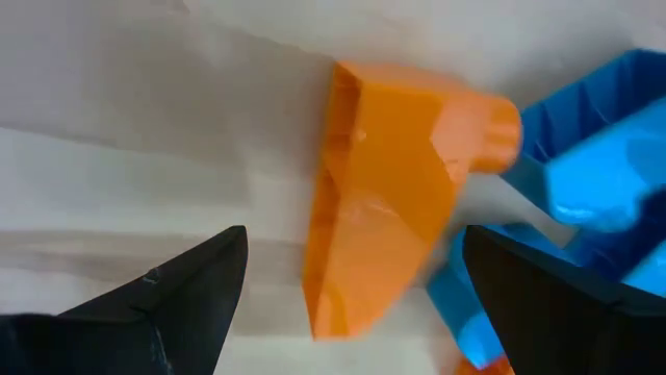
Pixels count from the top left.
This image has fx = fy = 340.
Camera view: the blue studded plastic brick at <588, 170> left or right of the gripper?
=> Right, no doubt.
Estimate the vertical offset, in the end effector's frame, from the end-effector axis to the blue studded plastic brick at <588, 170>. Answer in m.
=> The up/down move of the end effector in its own frame that lines it up with the blue studded plastic brick at <588, 170> is 0.021 m up.
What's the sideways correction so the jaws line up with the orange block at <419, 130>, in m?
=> Roughly 0.013 m to the right for the orange block at <419, 130>.
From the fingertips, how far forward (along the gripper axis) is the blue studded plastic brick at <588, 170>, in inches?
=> 0.4 in along the approach axis.
